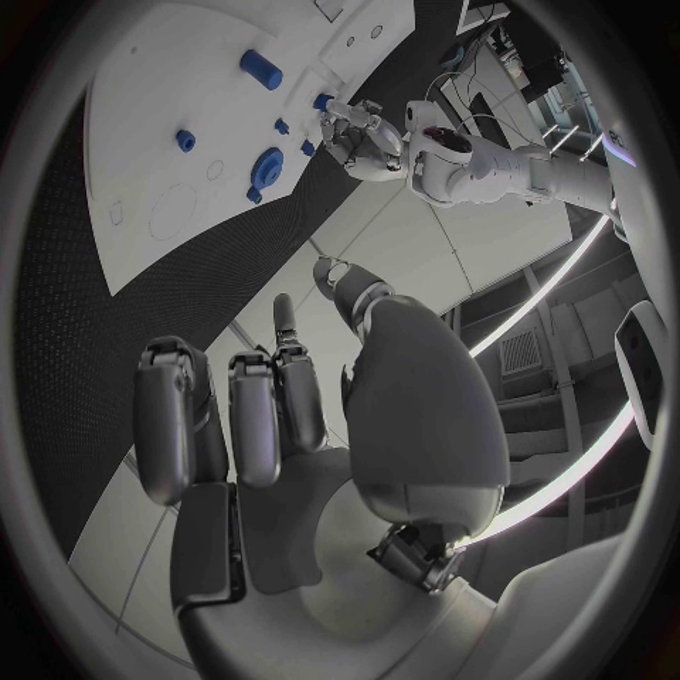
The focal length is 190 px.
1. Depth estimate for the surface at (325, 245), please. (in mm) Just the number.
1377
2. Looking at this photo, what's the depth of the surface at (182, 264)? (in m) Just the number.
0.23
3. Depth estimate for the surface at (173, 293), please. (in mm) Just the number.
260
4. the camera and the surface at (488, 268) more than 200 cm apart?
no
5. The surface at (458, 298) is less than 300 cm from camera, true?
yes
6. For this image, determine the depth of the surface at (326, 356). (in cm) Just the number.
123
